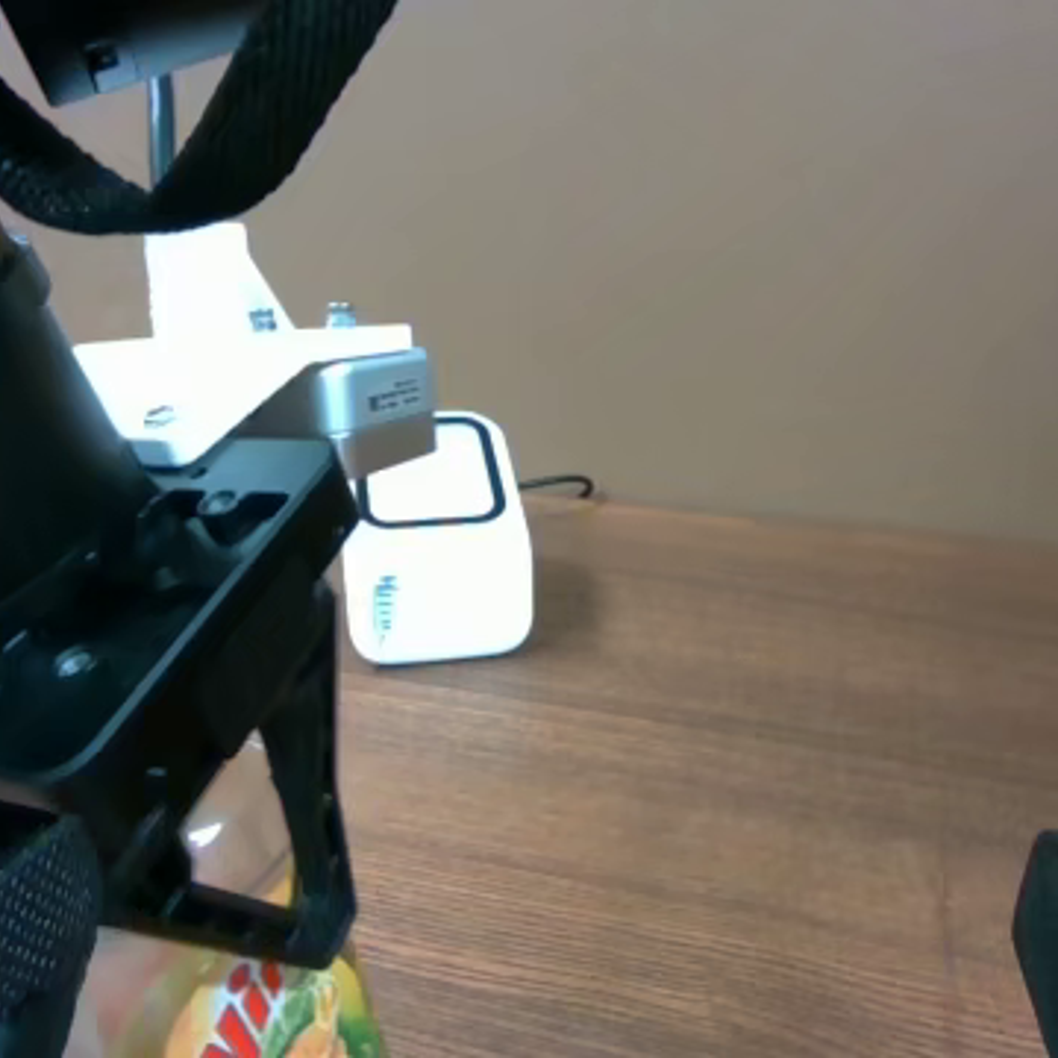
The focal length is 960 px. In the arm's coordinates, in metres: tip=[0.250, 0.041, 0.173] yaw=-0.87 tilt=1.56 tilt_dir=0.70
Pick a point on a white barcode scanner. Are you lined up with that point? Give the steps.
White barcode scanner: pixel (439, 556)
Spot straight below the gripper: below the image
Offset right in the image ≈ -0.056 m
Offset up in the image ≈ 0.335 m
Image right, in the arm's axes = (cos(yaw), sin(yaw)) = (cos(-0.87), sin(-0.87)) = (0.645, -0.764)
Image up, in the arm's axes = (-sin(yaw), cos(yaw)) = (0.764, 0.645)
Move = offset right · image right + offset up · image up = -0.056 · (0.645, -0.764) + 0.335 · (0.764, 0.645) = (0.220, 0.259) m
Goal = tip + move = (0.250, 0.041) + (0.220, 0.259) = (0.470, 0.300) m
Distance to move = √(0.220² + 0.259²) = 0.340 m
Lined up (within 0.02 m)? 0.340 ≥ 0.02, so no
